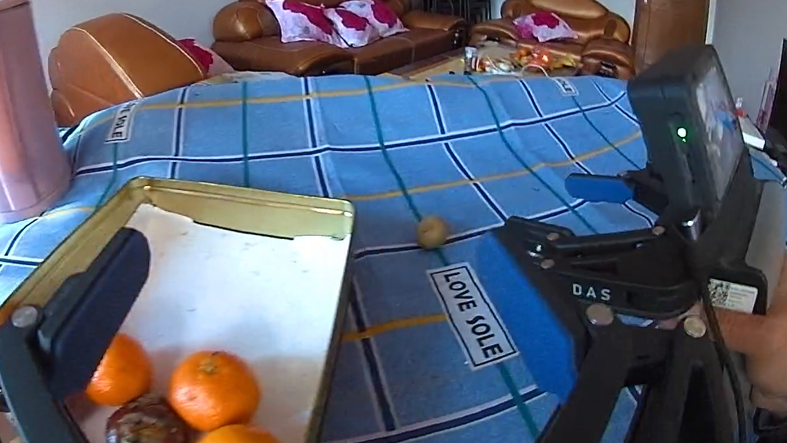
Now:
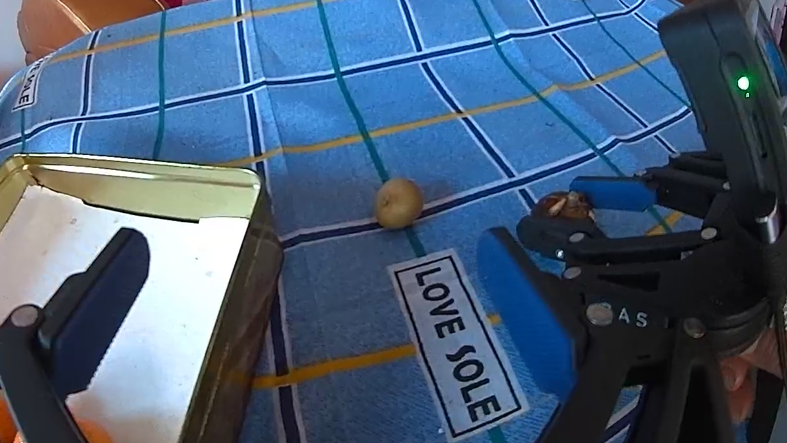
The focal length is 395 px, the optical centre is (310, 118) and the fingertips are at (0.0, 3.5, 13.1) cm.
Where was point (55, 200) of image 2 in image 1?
[165, 217]
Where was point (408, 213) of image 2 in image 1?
[439, 238]
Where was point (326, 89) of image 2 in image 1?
[374, 157]
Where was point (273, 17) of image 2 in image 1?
[334, 98]
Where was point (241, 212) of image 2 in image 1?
[331, 232]
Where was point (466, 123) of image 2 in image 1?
[476, 187]
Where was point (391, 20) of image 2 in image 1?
[423, 108]
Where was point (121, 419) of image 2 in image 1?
[248, 364]
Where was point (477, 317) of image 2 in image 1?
[484, 300]
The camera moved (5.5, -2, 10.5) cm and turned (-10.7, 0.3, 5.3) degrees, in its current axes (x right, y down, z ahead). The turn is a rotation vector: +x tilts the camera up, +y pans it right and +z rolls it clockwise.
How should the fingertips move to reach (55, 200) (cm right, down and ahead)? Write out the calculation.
Match in image 1: (165, 217)
Lens distortion: too large to triangulate
Depth ≈ 22.8 cm
Right of the camera ≈ -17.7 cm
Down from the camera ≈ 5.7 cm
From the fingertips = (right, down, depth) − fingertips = (-17.7, 5.7, 22.8) − (0.0, 3.5, 13.1) = (-17.7, 2.2, 9.7) cm
Between the fingers? no
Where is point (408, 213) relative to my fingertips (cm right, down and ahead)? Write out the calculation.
Match in image 1: (439, 238)
Lens distortion: too large to triangulate
Depth ≈ 19.8 cm
Right of the camera ≈ 5.1 cm
Down from the camera ≈ 5.0 cm
From the fingertips = (right, down, depth) − fingertips = (5.1, 5.0, 19.8) − (0.0, 3.5, 13.1) = (5.1, 1.5, 6.7) cm
Between the fingers? no
